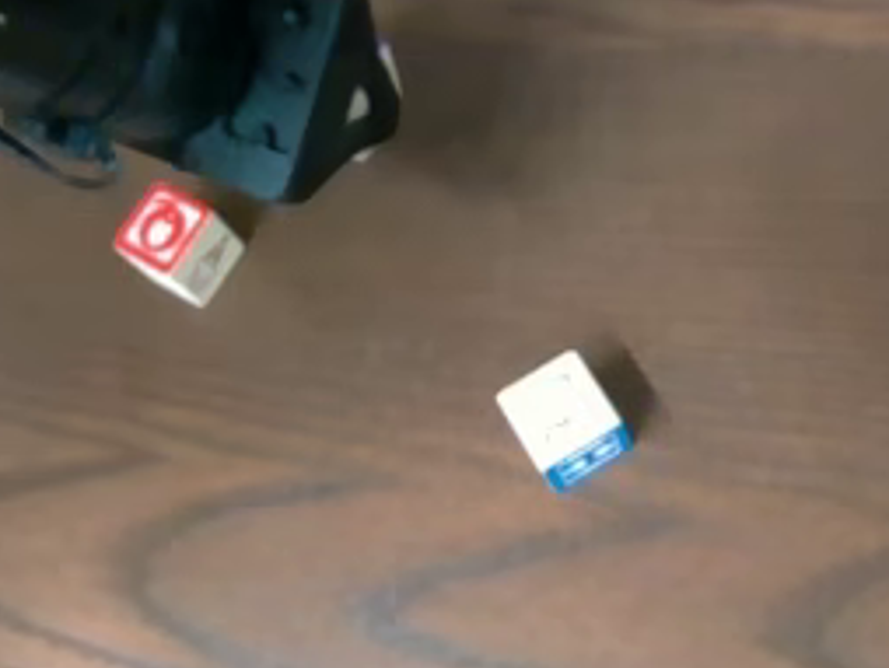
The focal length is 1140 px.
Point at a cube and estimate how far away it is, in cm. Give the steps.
Location: (565, 424)
Endpoints: (524, 447), (603, 396)
Apparent size = sqrt((603 - 524)**2 + (447 - 396)**2) = 94 px
True size ~ 3.0 cm
Depth = focal length * true size / apparent size = 1140 * 3.0 / 94 = 36.4 cm
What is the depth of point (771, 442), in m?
0.38
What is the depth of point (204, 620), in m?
0.40
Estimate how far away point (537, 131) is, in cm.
42.8
